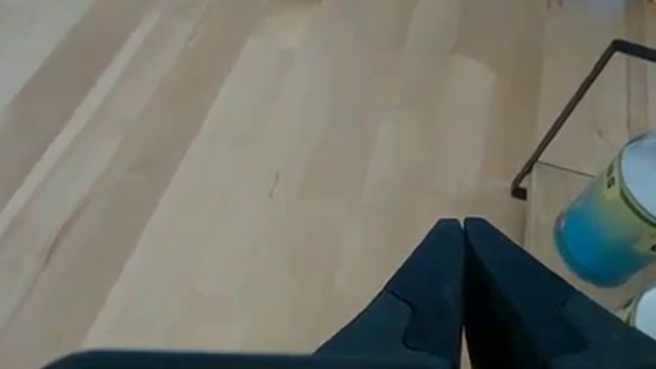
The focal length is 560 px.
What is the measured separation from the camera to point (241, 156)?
46.6 cm

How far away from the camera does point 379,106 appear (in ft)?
1.655

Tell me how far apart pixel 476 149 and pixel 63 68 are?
35.9cm

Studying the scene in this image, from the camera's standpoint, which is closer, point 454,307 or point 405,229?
point 454,307

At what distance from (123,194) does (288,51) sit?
0.194m

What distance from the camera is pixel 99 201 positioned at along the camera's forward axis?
1.436 feet

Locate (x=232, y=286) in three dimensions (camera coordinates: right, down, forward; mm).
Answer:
(-65, 71, 414)

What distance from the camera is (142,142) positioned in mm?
465

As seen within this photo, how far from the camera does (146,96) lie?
487 mm

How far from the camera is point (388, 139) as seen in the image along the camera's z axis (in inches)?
19.20

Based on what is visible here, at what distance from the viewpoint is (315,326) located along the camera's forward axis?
40.4cm

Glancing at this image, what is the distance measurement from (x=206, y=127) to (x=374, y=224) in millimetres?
160

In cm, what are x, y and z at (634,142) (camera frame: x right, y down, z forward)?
(19.4, -2.6, 33.2)

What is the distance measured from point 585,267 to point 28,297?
376 mm

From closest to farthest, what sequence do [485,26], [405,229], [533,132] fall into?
[405,229], [533,132], [485,26]

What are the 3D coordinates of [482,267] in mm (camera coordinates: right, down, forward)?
(23, 12, 82)

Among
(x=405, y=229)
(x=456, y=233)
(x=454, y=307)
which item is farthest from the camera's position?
(x=405, y=229)

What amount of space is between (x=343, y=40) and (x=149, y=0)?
0.184m

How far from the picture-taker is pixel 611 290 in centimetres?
38.6

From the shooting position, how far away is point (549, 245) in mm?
401

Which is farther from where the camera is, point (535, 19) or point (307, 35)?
point (535, 19)

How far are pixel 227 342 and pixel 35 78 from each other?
27.1 cm
